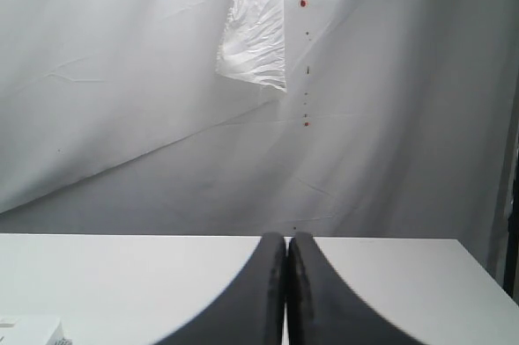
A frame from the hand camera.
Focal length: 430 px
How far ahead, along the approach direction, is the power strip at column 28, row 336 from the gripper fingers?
9.0 inches
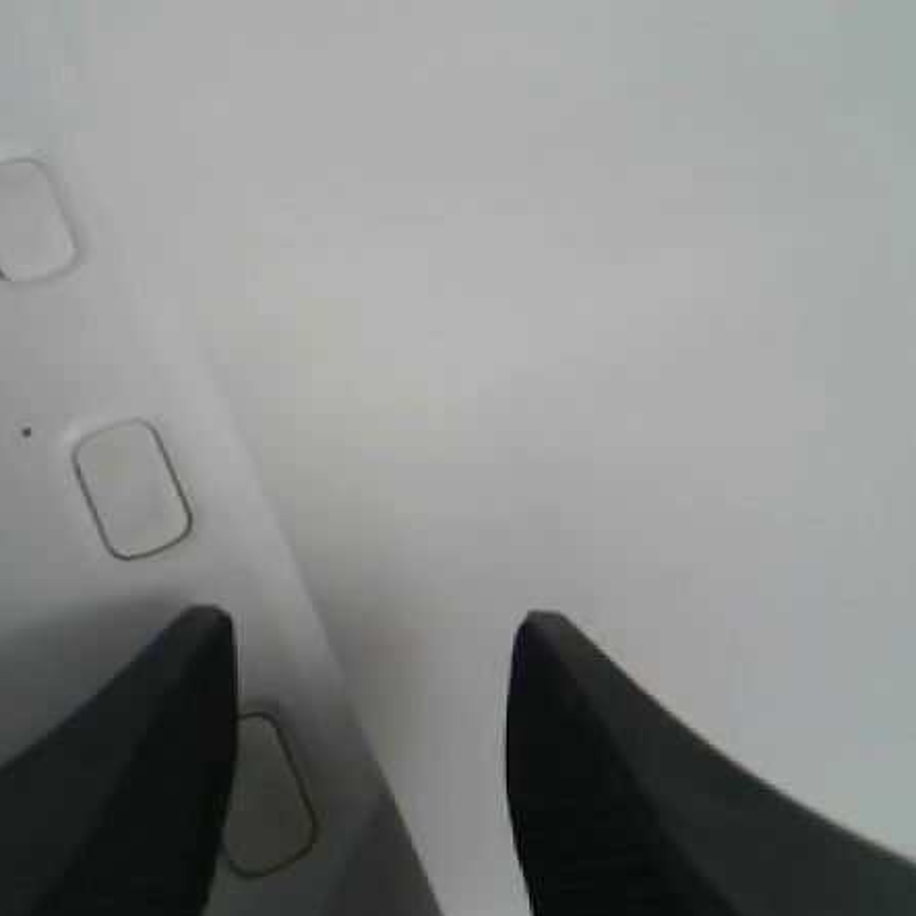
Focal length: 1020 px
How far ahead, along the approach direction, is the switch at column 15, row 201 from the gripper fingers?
1.8 inches
